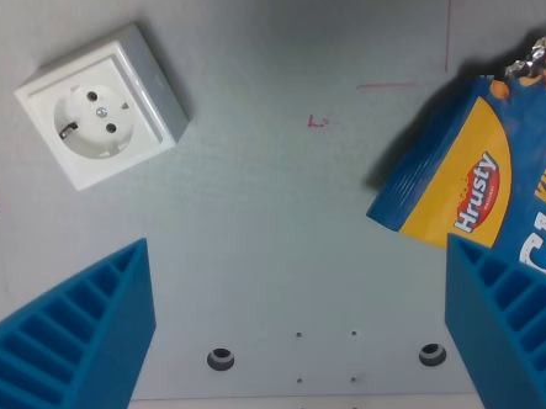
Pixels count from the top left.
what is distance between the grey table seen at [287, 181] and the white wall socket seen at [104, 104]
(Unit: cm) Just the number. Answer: 12
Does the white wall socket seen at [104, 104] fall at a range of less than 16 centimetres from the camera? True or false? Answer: False.
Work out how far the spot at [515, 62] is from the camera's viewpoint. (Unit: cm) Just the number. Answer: 40
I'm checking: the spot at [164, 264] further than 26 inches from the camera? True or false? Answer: False.
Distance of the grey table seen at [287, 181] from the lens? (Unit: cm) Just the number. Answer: 45
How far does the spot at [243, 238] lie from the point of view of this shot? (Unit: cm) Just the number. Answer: 47
